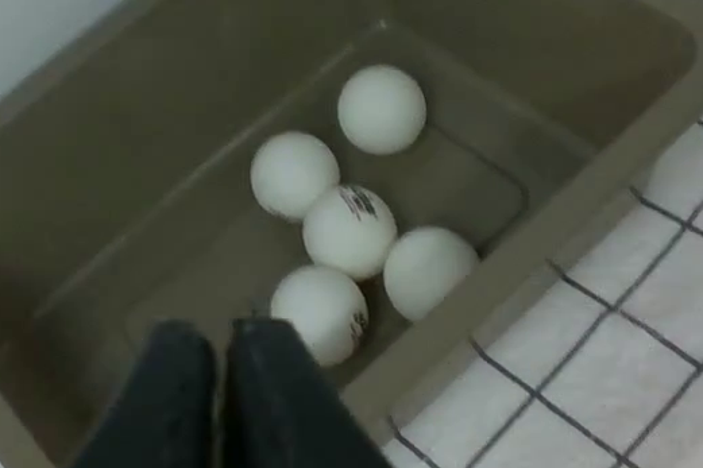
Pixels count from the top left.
Depth to the ball seen at (350, 221), please. I need it in centimeters. Format: JSON
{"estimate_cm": 50.4}
Test: the ball seen at (350, 221) width greater than 8.3 centimetres? Format: JSON
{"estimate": false}
